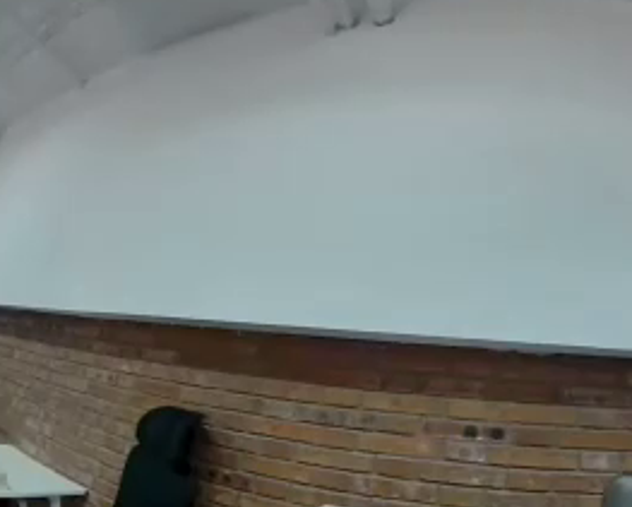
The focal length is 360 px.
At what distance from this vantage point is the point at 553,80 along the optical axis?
1066 mm

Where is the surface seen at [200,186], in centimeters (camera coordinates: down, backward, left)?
(-25.1, -145.4, 42.9)

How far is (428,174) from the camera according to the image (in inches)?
41.73

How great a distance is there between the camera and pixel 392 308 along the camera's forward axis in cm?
91.0

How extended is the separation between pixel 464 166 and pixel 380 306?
48.8 centimetres

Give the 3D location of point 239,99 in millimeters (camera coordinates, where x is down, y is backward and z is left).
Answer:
(-649, -1638, 347)

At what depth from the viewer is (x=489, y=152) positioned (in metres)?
1.01

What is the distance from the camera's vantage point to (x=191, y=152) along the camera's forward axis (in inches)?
62.61

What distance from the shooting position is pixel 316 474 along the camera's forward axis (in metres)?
0.93

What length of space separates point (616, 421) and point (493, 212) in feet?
2.21

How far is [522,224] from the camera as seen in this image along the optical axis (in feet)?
2.84

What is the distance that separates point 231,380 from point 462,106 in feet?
3.82

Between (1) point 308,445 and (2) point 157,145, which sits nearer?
(1) point 308,445

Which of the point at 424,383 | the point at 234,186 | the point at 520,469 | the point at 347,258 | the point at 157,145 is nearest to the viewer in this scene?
the point at 520,469

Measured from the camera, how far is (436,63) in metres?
1.30

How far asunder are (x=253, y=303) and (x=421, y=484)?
691 mm

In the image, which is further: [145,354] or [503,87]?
[145,354]

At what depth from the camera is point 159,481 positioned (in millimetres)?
1018

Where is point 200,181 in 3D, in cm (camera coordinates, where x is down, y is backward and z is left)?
(-27.1, -146.7, 43.4)

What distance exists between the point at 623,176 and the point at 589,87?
16.12 inches

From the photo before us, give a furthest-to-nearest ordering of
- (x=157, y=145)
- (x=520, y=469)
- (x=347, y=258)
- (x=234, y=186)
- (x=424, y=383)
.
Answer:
(x=157, y=145), (x=234, y=186), (x=347, y=258), (x=424, y=383), (x=520, y=469)

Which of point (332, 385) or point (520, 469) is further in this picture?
point (332, 385)

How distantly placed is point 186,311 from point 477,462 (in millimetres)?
984
